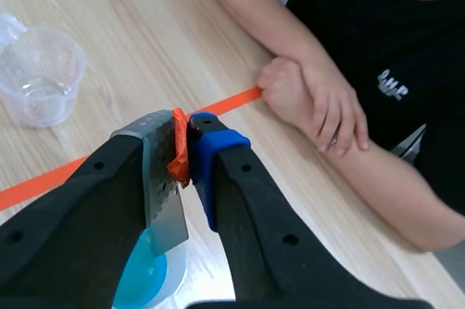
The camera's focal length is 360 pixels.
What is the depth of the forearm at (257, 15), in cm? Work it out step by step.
True size ≈ 7.3 cm
Endpoints: (243, 27), (278, 0)
Size in pixels = √((278 − 243)² + (27 − 0)²) = 44 px
Distance = focal length × true size ÷ size in pixels = 360 × 7.3 ÷ 44 = 59.7 cm
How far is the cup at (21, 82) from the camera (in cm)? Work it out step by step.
True size ≈ 11.0 cm
Endpoints: (11, 117), (39, 27)
Size in pixels = √((39 − 11)² + (117 − 27)²) = 94 px
Distance = focal length × true size ÷ size in pixels = 360 × 11.0 ÷ 94 = 42.1 cm
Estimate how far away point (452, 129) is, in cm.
49.9
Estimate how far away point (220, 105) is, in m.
0.542
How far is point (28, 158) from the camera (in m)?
0.406
